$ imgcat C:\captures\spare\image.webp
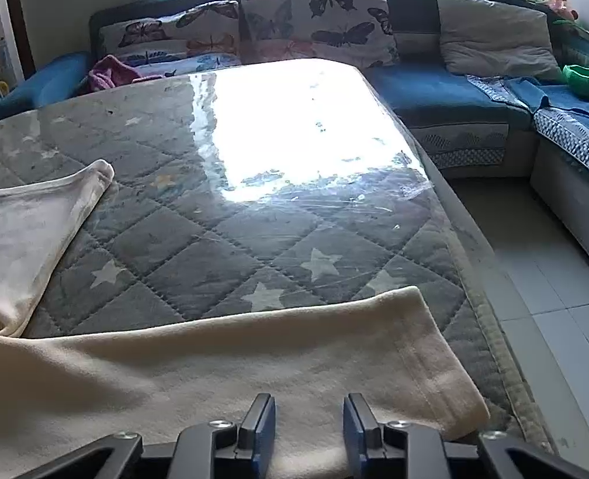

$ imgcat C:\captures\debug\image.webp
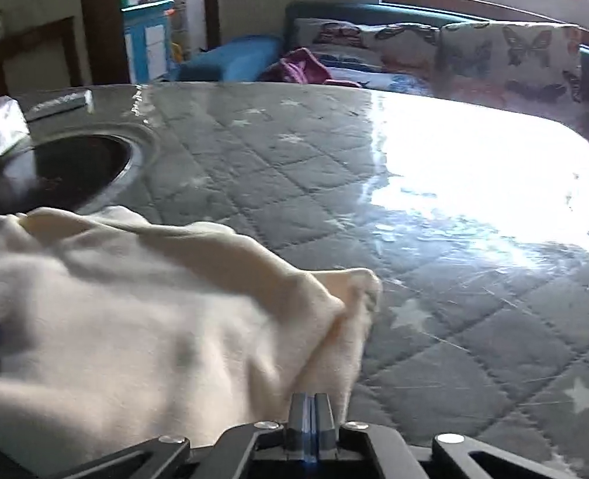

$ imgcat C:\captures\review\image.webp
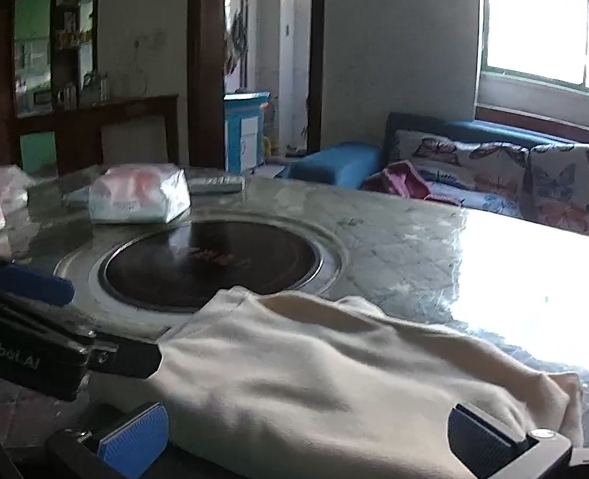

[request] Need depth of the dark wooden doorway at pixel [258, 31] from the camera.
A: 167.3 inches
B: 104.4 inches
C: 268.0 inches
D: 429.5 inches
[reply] A
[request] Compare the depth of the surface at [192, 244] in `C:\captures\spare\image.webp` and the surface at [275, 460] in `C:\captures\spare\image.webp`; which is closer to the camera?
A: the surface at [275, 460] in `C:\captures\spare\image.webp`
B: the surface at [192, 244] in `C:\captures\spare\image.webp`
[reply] A
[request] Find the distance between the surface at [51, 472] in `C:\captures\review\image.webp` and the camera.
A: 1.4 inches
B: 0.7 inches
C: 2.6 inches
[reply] C
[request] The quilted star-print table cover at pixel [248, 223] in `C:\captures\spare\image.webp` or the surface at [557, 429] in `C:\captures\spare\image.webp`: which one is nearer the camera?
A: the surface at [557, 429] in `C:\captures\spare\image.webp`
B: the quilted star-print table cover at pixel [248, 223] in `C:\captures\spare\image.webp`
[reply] A
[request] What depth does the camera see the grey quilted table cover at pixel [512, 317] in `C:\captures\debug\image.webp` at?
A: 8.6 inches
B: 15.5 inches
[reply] A
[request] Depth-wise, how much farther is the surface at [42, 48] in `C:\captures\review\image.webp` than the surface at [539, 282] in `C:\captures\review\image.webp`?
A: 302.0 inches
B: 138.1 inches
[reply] B
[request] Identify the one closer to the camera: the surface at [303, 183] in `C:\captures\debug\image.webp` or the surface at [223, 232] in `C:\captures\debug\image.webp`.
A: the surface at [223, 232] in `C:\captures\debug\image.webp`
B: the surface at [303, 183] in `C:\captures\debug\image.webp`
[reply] A
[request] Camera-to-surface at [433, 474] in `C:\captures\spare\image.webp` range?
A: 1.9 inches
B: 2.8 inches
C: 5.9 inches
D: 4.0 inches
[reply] B
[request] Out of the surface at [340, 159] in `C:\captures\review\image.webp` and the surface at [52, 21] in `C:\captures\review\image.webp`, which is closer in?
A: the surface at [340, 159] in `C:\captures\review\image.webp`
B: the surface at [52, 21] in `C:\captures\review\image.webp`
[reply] A
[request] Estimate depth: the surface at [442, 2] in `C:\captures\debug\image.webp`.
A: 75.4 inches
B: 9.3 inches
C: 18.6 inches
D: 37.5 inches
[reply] A
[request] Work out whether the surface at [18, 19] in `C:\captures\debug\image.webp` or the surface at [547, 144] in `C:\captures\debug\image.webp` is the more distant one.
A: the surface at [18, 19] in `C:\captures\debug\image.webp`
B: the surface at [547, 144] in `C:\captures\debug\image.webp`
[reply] A
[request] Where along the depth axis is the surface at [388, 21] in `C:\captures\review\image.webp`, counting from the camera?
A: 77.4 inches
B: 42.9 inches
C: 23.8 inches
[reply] A
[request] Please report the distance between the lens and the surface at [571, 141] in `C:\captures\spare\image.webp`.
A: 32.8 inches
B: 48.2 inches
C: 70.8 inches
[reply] B
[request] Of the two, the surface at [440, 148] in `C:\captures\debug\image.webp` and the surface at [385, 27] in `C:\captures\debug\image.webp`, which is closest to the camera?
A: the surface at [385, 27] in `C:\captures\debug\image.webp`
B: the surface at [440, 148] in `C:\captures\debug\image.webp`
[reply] B
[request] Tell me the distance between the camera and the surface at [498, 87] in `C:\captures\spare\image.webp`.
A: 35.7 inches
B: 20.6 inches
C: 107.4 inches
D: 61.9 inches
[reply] D
